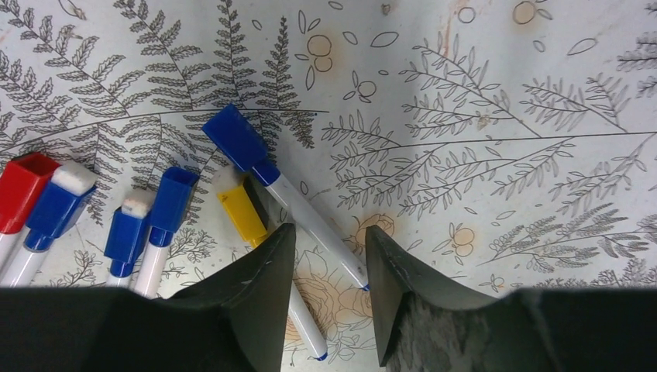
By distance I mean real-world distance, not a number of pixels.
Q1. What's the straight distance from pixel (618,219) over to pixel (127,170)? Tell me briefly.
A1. ~23.1 centimeters

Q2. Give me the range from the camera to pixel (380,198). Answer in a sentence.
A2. I'd say 15.1 centimeters.

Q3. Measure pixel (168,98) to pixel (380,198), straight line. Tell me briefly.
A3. Looks like 9.6 centimeters.

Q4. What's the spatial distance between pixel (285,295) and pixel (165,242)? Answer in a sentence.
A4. It comes to 6.0 centimeters.

